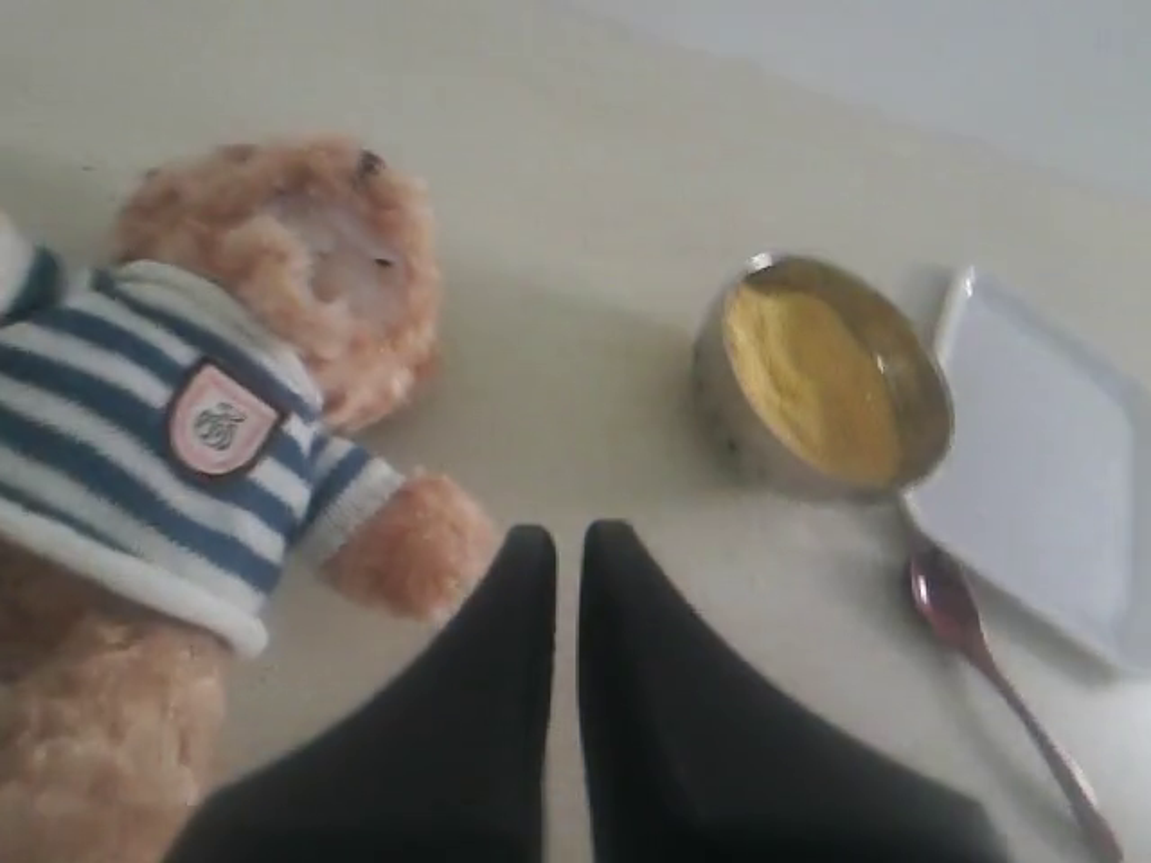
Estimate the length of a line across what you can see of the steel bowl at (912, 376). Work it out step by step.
True size ≈ 12.3 cm
Opposite edges: (721, 292), (913, 484)
Size in the image = √((913 − 721)² + (484 − 292)²) = 272 px
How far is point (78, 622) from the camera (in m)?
0.227
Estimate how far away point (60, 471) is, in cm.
23.1
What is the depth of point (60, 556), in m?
0.224
